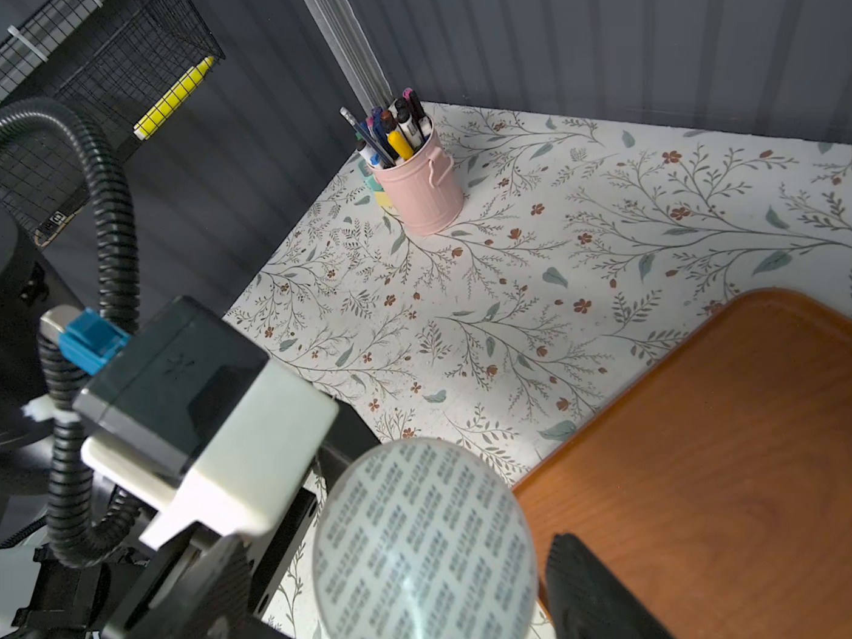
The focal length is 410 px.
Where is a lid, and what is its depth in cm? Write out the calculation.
Position in the image: (425, 567)
Edges: (313, 567), (537, 567)
Size in pixels = 537 - 313 = 224 px
Actual size ~ 5.7 cm
Distance from the camera = focal length * actual size / size in pixels = 410 * 5.7 / 224 = 10.4 cm
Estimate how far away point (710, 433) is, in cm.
31.9
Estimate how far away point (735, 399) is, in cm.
32.1
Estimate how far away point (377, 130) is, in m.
0.479
